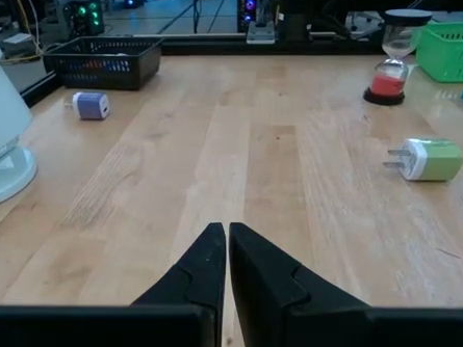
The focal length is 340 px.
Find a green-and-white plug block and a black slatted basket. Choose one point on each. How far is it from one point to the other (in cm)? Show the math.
Green-and-white plug block: pixel (431, 157), depth ≈ 25.4 cm
Black slatted basket: pixel (86, 61), depth ≈ 47.4 cm
Difference across the image ≈ 36.1 cm
Depth difference = 47.4 − 25.4 = 22.0 cm
Total distance = √(difference across the image² + depth difference²) = √(36.1² + 22.0²) = 42.3 cm
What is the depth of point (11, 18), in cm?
347.6
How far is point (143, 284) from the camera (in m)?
0.204
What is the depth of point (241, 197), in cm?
26.8
